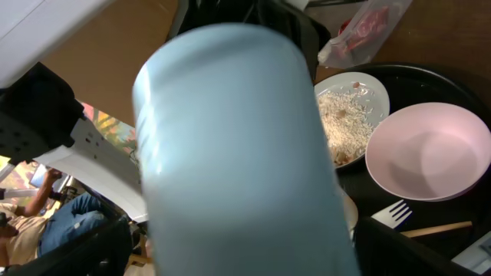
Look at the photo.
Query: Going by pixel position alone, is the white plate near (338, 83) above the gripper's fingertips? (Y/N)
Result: Y
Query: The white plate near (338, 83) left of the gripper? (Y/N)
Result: N
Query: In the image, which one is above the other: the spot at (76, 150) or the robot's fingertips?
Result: The spot at (76, 150)
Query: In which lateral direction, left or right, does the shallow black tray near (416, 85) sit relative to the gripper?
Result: Right
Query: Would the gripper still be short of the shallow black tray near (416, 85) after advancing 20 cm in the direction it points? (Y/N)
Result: Y
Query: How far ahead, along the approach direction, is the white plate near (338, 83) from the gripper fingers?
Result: 39.2 cm
